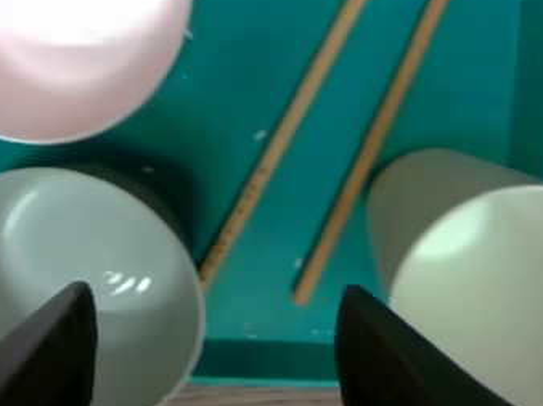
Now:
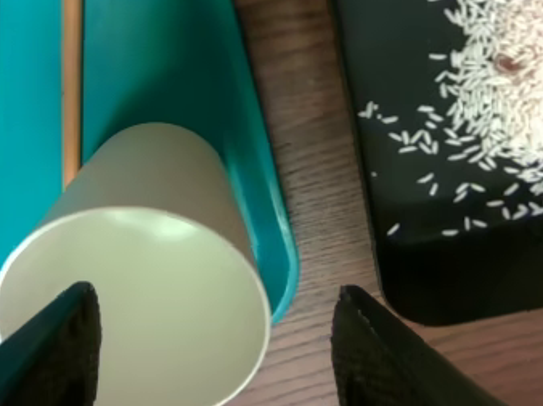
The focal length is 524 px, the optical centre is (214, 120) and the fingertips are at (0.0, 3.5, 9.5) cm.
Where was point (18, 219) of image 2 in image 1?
[289, 207]
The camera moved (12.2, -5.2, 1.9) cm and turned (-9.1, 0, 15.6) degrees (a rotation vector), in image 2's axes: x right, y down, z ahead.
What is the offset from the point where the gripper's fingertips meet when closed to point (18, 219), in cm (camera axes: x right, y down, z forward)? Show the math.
Match in image 1: (289, 207)
Lens distortion: small
With the camera's turn undone = (289, 207) rotated by (9.1, 0, -15.6) degrees = (297, 101)
Disparity in x = 297 - 18 = 279 px
Pixels from centre = 297 - 214 = 83 px
Depth = (focal length * move right - pixels from centre * move ahead) / disparity = (524 * 12.2 - 83 * 1.9) / 279 = (6392.8 - 157.7) / 279 = 6235.1 / 279 = 22.3 cm
Right of the camera = (x - centre x) * depth / focal length = (18 - 214) * 22.3 / 524 = -8.3 cm
Down from the camera = (y - centre y) * depth / focal length = (219 - 120) * 22.3 / 524 = 4.2 cm
Offset = (right, down, depth) - fingertips = (-8.3, 4.2, 22.3) - (0.0, 3.5, 9.5) = (-8.3, 0.7, 12.8) cm
Between the fingers? no
